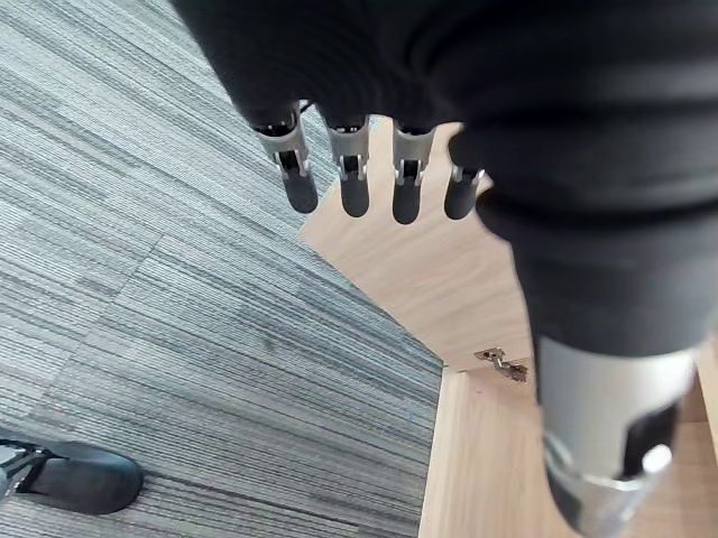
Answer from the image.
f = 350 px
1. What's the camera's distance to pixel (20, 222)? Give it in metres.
0.393
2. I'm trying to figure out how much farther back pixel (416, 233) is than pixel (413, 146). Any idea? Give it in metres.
0.274
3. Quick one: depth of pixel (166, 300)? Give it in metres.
0.439
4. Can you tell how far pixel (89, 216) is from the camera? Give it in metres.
0.431
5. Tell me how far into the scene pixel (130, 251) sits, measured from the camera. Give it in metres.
0.440
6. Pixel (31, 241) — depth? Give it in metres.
0.392
